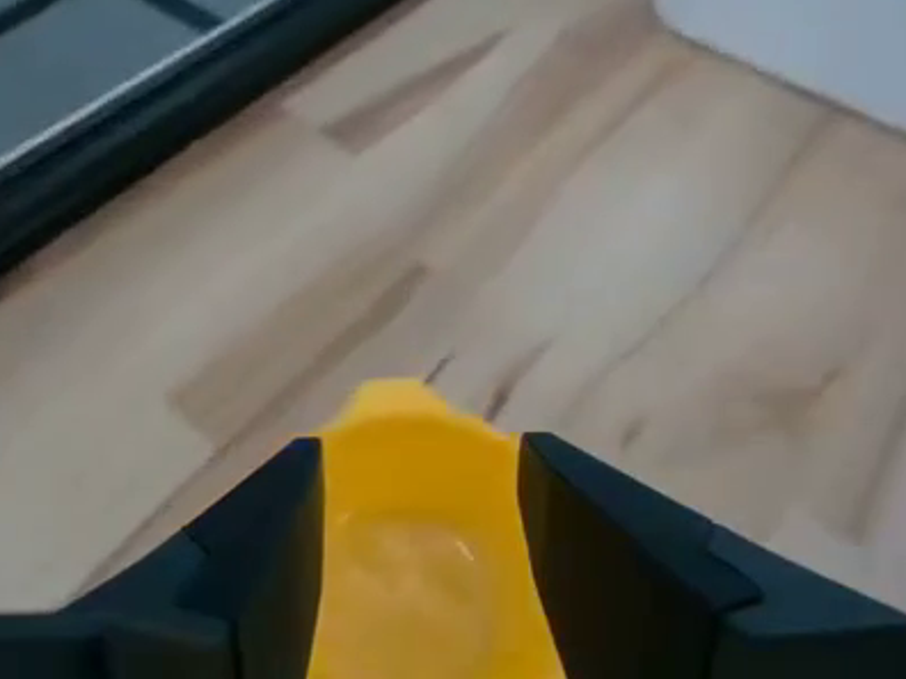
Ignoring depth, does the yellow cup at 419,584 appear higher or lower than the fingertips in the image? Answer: Lower.
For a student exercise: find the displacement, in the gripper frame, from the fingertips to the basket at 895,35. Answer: Right 19.7 cm, up 6.9 cm and forward 20.7 cm.
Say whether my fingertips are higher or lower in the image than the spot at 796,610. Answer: Higher.
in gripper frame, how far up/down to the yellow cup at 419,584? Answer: Down 6.1 cm.
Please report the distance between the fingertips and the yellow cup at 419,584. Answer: Approximately 7.9 cm.
